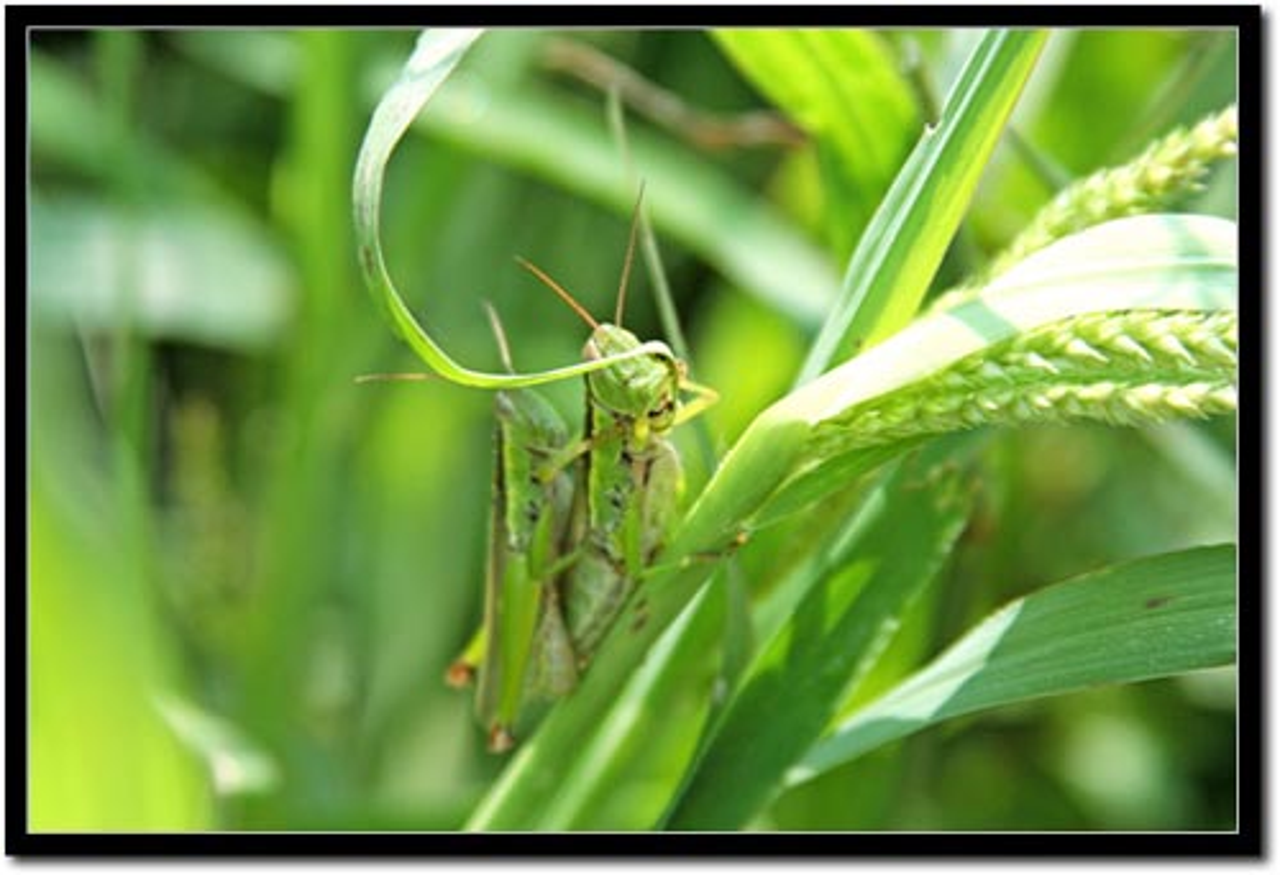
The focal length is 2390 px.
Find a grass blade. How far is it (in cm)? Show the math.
Location: (1061, 648)
Opposite edges: (789, 776), (1235, 582)
Apparent span = √((1235 − 789)² + (776 − 582)²) = 486 px
Physical span ≈ 3.7 cm
Distance = focal length × physical span ÷ apparent span = 2390 × 3.7 ÷ 486 = 18.2 cm
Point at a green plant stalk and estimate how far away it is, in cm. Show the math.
Location: (823, 464)
Opposite edges: (469, 825), (1207, 218)
Apparent span = √((1207 − 469)² + (825 − 218)²) = 956 px
Physical span ≈ 6.8 cm
Distance = focal length × physical span ÷ apparent span = 2390 × 6.8 ÷ 956 = 17.0 cm
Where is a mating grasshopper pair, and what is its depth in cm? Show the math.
Location: (574, 515)
Opposite edges: (492, 750), (636, 208)
Apparent span = √((636 − 492)² + (750 − 208)²) = 561 px
Physical span ≈ 4.6 cm
Distance = focal length × physical span ÷ apparent span = 2390 × 4.6 ÷ 561 = 19.6 cm
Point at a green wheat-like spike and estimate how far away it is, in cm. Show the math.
Location: (1066, 382)
Opposite edges: (815, 433), (1235, 346)
Apparent span = √((1235 − 815)² + (433 − 346)²) = 429 px
Physical span ≈ 2.9 cm
Distance = focal length × physical span ÷ apparent span = 2390 × 2.9 ÷ 429 = 16.2 cm
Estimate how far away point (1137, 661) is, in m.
0.180
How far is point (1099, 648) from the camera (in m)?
0.181
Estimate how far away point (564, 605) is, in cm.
19.7
